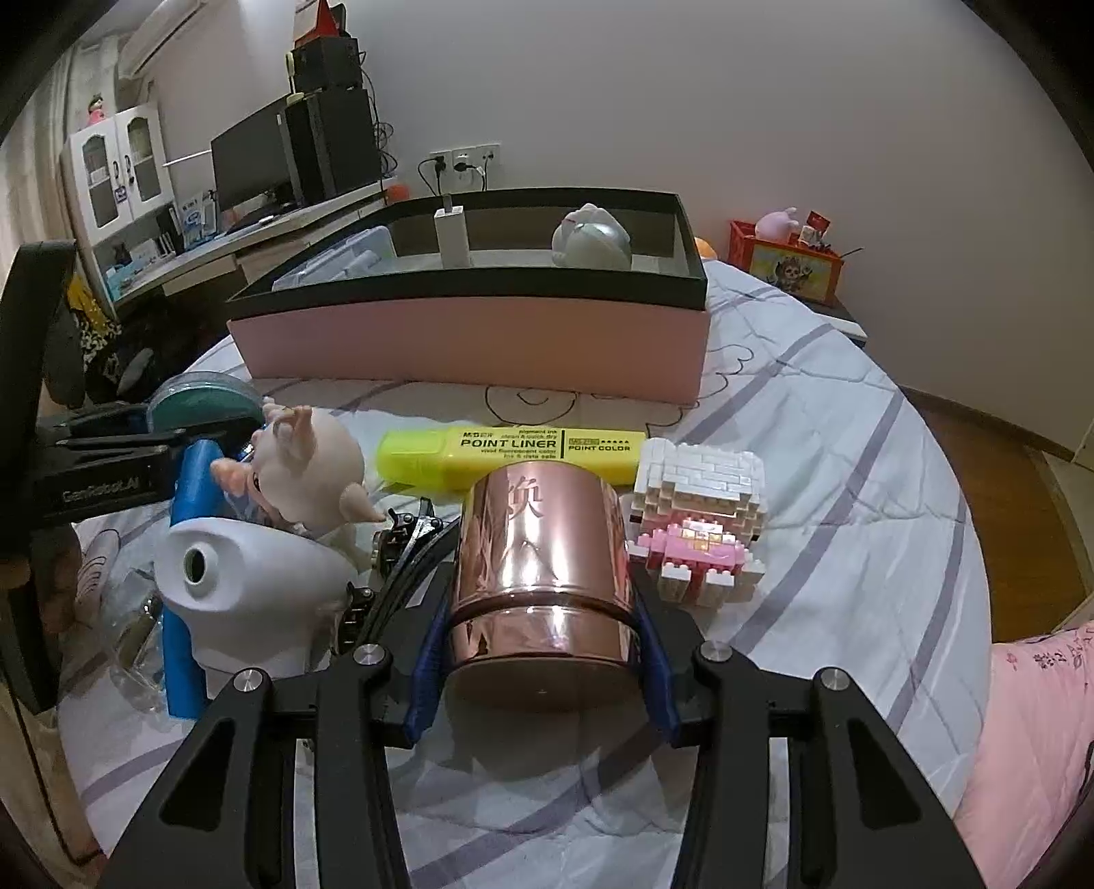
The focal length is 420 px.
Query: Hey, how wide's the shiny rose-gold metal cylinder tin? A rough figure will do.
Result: 39 mm
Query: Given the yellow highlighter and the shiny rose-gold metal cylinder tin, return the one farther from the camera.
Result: the yellow highlighter
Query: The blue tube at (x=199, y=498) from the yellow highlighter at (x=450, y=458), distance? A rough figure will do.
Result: 94 mm
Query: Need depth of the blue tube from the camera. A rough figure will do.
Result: 111 mm
